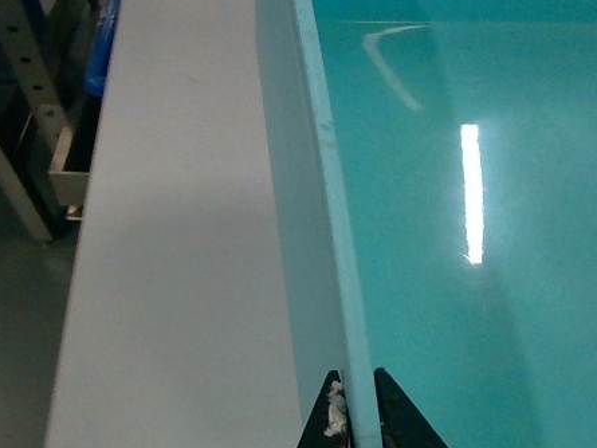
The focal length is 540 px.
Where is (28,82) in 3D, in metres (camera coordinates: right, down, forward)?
(-0.393, -0.206, 0.815)

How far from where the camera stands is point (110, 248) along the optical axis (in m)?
0.322

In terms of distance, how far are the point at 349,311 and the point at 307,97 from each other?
36mm

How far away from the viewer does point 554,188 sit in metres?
0.221

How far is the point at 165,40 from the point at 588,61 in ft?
0.936

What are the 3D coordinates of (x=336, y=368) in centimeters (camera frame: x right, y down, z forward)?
(0.6, 2.4, 8.9)

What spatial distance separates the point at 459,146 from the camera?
22.0 cm

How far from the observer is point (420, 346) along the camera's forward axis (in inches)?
7.37

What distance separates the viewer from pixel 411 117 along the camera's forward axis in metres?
0.221

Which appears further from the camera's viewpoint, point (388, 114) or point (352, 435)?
point (388, 114)

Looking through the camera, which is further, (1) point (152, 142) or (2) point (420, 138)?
(1) point (152, 142)

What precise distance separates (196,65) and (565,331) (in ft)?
1.008

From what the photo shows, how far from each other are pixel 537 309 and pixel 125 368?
0.206 metres

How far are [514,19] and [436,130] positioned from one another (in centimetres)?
7.1

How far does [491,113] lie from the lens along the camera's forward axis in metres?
0.228

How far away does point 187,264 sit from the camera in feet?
1.046

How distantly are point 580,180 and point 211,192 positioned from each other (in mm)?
211

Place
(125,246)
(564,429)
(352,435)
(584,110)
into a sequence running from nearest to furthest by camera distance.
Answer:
(352,435) < (564,429) < (584,110) < (125,246)

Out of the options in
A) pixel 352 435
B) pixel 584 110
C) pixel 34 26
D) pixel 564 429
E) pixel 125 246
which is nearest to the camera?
pixel 352 435

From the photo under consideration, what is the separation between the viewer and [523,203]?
0.708 feet

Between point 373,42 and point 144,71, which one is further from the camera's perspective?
point 144,71

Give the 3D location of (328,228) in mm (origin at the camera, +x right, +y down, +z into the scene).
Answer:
(5, 1, 87)

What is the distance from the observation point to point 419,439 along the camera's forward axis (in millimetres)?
74
